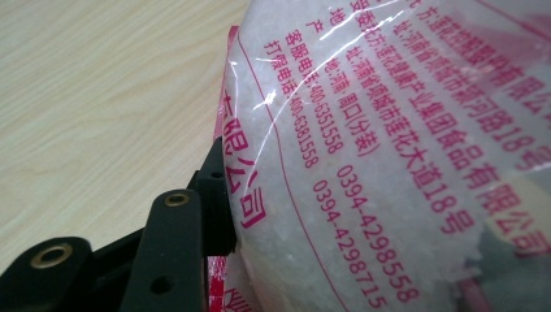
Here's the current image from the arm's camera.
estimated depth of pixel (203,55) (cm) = 17
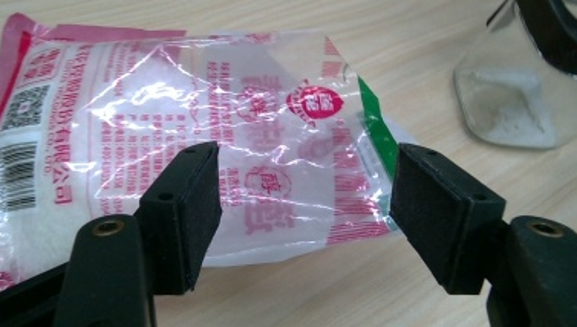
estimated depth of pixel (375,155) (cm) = 16
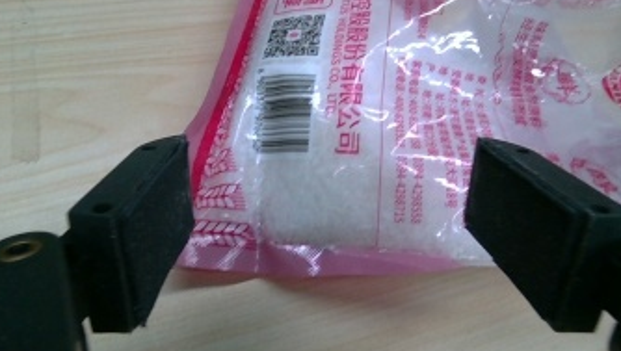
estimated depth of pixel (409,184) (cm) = 13
